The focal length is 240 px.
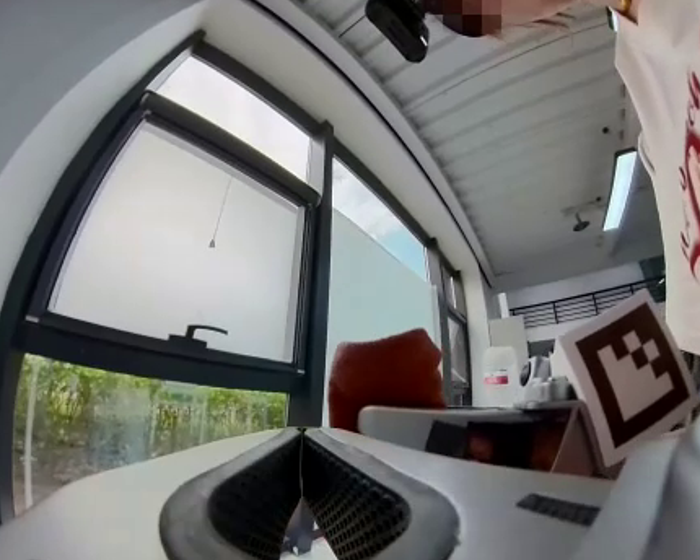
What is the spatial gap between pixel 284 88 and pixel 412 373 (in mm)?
1734

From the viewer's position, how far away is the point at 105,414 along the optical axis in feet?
1.259

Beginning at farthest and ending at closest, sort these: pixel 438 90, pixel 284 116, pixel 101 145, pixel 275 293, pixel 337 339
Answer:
pixel 438 90 > pixel 284 116 > pixel 337 339 > pixel 275 293 > pixel 101 145

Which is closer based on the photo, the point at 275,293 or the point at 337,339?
the point at 275,293

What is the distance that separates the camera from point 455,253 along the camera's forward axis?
3.034 meters

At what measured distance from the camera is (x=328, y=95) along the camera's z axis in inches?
53.54

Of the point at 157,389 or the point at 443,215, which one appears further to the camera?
the point at 443,215

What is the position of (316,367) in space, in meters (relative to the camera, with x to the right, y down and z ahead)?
(-0.117, 0.321, 0.864)

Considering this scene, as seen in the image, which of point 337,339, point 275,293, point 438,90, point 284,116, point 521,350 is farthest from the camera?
point 521,350

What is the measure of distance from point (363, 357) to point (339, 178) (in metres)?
1.632

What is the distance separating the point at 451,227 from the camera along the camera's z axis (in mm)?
2598

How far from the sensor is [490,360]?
1.609 m

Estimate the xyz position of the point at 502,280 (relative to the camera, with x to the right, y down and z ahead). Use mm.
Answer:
(2442, -20, 3774)

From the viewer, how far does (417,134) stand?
1794mm

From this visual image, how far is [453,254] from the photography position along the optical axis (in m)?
3.070

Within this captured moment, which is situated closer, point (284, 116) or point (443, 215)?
point (284, 116)

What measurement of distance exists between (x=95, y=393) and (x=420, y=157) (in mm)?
2344

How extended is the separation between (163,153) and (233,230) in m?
0.388

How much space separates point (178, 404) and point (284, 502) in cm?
72.4

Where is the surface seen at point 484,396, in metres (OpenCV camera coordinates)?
(0.955, 0.774, 1.540)

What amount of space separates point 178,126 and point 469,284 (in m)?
3.452

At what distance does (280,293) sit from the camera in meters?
0.958

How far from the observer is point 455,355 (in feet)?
8.828
